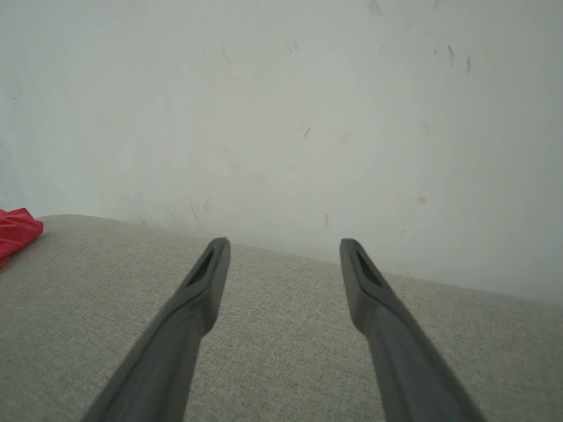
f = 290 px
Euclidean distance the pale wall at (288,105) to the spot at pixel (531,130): 0.269 meters
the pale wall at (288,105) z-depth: 0.381 meters
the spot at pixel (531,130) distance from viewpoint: 0.277 meters
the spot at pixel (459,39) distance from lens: 0.274 meters
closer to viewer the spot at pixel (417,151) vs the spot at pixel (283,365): The spot at pixel (283,365)
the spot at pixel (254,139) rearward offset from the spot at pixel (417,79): 0.122 meters
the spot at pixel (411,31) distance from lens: 0.290 meters
